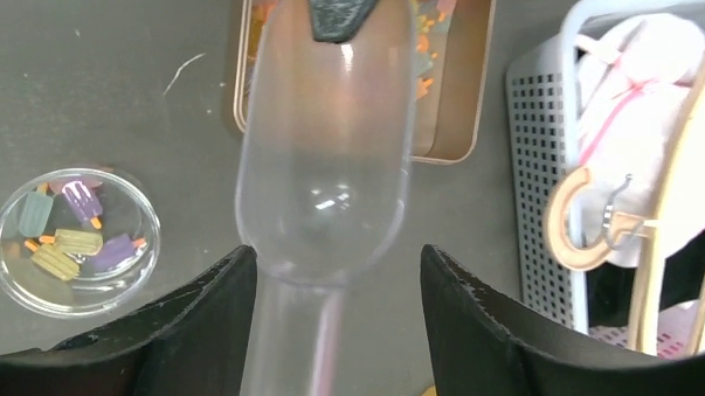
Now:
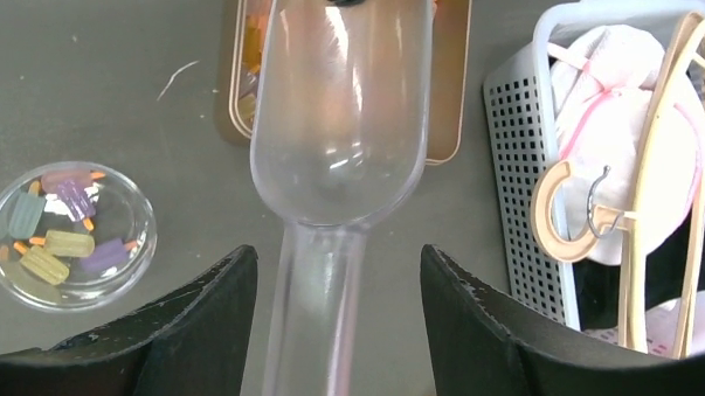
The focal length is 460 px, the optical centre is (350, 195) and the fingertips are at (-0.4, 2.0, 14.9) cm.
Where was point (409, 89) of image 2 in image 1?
[395, 130]
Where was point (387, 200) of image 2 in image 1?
[368, 253]
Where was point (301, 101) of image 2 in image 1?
[287, 140]
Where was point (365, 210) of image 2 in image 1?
[347, 262]
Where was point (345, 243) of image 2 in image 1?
[323, 299]
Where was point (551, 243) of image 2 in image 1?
[562, 251]
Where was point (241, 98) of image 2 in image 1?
[245, 96]
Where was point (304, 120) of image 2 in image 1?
[290, 161]
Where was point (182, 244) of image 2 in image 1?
[190, 240]
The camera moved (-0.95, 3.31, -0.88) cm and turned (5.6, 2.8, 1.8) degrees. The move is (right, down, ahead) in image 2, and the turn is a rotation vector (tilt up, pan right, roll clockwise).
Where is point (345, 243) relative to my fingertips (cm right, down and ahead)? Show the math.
In image 1: (323, 299)
Lens distortion: small
With the camera's turn undone = (323, 299) rotated by (-5.6, -2.8, -1.8) degrees = (303, 349)
Disparity in y = 349 - 243 = 106 px
Pixels from centre = 349 - 195 = 154 px
Depth = (focal length · move down - pixels from centre · move ahead) / disparity = (460 · 3.31 - 154 · (-0.88)) / 106 = (1522.6 - (-135.52)) / 106 = 1658.12 / 106 = 15.6 cm
Right of the camera = (x - centre x) · depth / focal length = (345 - 350) · 15.6 / 460 = -0.2 cm
Down from the camera = (y - centre y) · depth / focal length = (243 - 195) · 15.6 / 460 = 1.6 cm
Offset = (right, down, depth) - fingertips = (-0.2, 1.6, 15.6) - (-0.4, 2.0, 14.9) = (0.2, -0.4, 0.7) cm
Would the fingertips close on that exact spot? maybe
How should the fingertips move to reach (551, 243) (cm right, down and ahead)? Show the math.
In image 1: (562, 251)
Lens distortion: small
With the camera's turn undone = (562, 251) rotated by (-5.6, -2.8, -1.8) degrees = (541, 289)
Disparity in y = 289 - 243 = 46 px
Pixels from centre = 289 - 195 = 94 px
Depth = (focal length · move down - pixels from centre · move ahead) / disparity = (460 · 3.31 - 94 · (-0.88)) / 46 = (1522.6 - (-82.72)) / 46 = 1605.32 / 46 = 34.9 cm
Right of the camera = (x - centre x) · depth / focal length = (551 - 350) · 34.9 / 460 = 15.2 cm
Down from the camera = (y - centre y) · depth / focal length = (243 - 195) · 34.9 / 460 = 3.6 cm
Offset = (right, down, depth) - fingertips = (15.2, 3.6, 34.9) - (-0.4, 2.0, 14.9) = (15.6, 1.6, 20.0) cm
Would the fingertips close on that exact spot? no
